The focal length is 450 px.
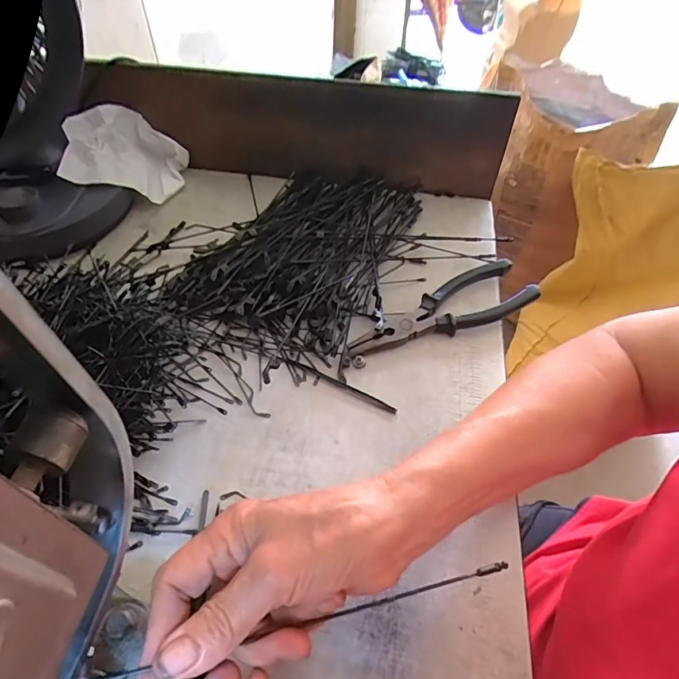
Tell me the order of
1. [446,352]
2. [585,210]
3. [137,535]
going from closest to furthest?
[137,535] < [446,352] < [585,210]

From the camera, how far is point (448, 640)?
10.23 inches

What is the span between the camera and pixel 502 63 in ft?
3.196

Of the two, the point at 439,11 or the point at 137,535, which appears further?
the point at 439,11

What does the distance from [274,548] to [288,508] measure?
18 millimetres

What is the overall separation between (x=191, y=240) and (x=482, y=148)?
32.9 cm

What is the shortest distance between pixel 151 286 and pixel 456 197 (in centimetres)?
34.4

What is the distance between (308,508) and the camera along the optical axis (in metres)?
0.208

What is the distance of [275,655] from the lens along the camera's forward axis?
0.643 feet

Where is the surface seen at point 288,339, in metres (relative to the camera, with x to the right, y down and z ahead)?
(-0.044, 0.000, 0.390)

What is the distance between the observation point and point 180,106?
1.682 ft

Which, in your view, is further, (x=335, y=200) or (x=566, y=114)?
(x=566, y=114)

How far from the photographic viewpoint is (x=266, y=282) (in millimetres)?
406

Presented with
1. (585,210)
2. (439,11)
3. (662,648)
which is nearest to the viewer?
(662,648)

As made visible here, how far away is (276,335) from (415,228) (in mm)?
202

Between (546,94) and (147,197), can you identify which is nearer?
(147,197)

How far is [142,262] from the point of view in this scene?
17.71 inches

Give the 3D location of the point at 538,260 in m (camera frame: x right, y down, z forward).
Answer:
(0.528, -0.209, 1.202)

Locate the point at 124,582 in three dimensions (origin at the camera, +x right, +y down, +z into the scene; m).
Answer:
(-0.130, 0.147, 0.274)

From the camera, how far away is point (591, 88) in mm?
1095

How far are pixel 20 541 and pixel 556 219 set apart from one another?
120.2 centimetres

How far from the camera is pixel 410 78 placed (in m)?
1.585

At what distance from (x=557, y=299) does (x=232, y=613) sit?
1.105 metres
